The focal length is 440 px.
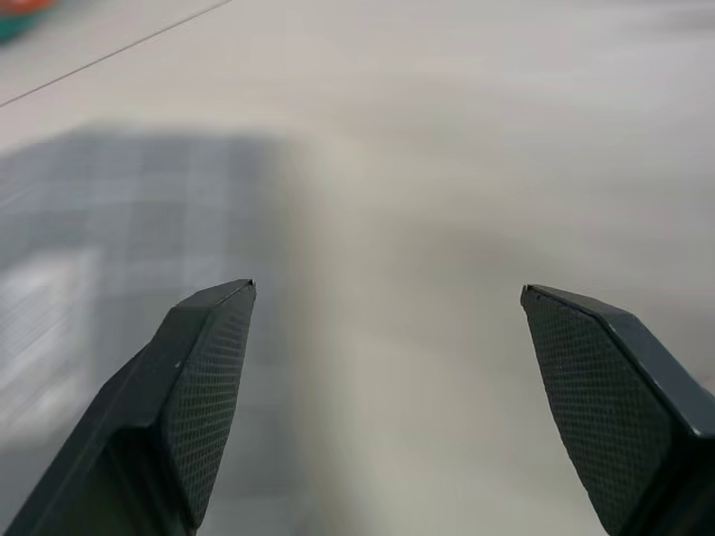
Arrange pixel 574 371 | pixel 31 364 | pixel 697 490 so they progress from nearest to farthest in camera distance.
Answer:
pixel 697 490, pixel 574 371, pixel 31 364

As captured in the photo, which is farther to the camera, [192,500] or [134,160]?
[134,160]

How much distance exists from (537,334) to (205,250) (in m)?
0.16

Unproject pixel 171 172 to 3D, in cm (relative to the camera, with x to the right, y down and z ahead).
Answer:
(-9.8, -5.1, 23.0)

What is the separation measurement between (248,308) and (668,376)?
8.0cm

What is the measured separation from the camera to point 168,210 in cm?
21.8

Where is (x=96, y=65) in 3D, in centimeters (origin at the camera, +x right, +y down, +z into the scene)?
(-18.1, -14.2, 30.1)

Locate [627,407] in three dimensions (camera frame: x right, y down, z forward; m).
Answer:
(0.041, 0.021, 0.066)

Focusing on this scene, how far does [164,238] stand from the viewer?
210 millimetres

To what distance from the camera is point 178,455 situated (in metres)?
0.06

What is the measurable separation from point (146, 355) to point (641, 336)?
7.7 centimetres

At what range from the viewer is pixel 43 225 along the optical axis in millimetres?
213

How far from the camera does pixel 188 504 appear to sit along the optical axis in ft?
0.21

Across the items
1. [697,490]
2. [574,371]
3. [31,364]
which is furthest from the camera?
[31,364]

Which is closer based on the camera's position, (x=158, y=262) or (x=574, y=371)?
(x=574, y=371)

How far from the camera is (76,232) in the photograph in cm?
21.0

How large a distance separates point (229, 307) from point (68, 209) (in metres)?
0.18

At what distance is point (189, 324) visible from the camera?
7.1 centimetres

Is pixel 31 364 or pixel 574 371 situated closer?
pixel 574 371

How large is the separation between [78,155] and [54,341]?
10.8 cm

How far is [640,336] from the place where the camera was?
6.9 centimetres

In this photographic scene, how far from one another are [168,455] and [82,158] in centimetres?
23.2

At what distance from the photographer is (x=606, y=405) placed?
0.232 feet
